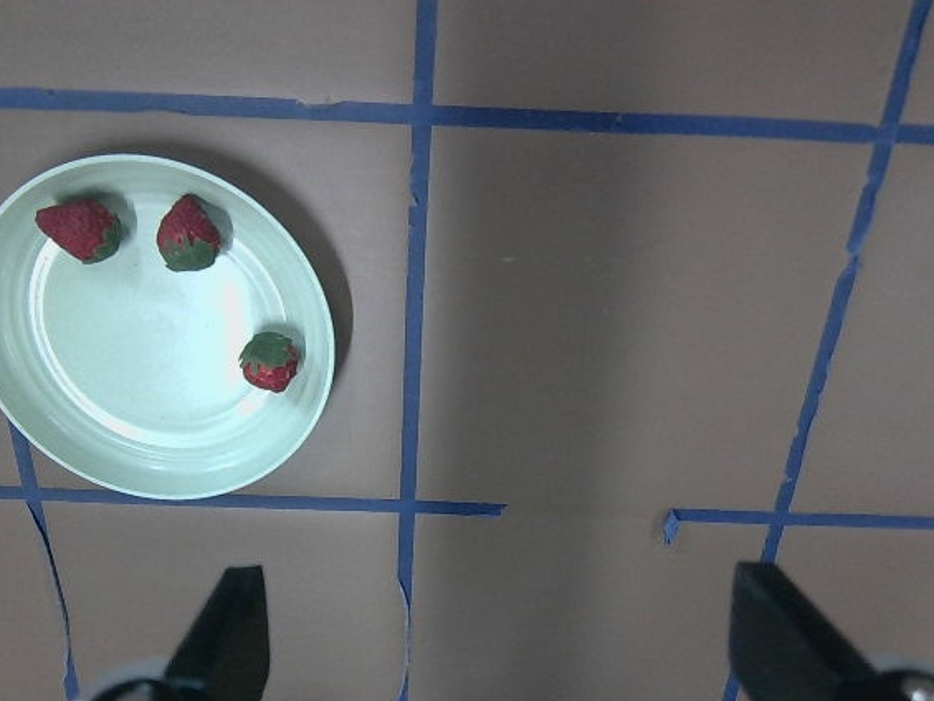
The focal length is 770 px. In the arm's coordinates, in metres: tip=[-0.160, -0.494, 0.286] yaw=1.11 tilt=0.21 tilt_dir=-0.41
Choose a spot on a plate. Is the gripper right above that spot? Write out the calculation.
Plate: at (106, 359)
Going straight down, the gripper lands at: (466, 255)
Error right in the picture ≈ -0.205 m
Error up in the picture ≈ -0.054 m
Picture right, in the arm's axes = (cos(yaw), sin(yaw)) = (cos(1.11), sin(1.11)) = (0.445, 0.896)
Picture up, in the arm's axes = (-sin(yaw), cos(yaw)) = (-0.896, 0.445)
Move = error right × picture right + error up × picture up = -0.205 × (0.445, 0.896) + (-0.054) × (-0.896, 0.445) = (-0.043, -0.208) m
Goal = tip + move = (-0.160, -0.494) + (-0.043, -0.208) = (-0.203, -0.702) m
Length of the move = √((-0.043)² + (-0.208)²) = 0.212 m
Lined up (within 0.02 m)? 0.212 ≥ 0.02, so no
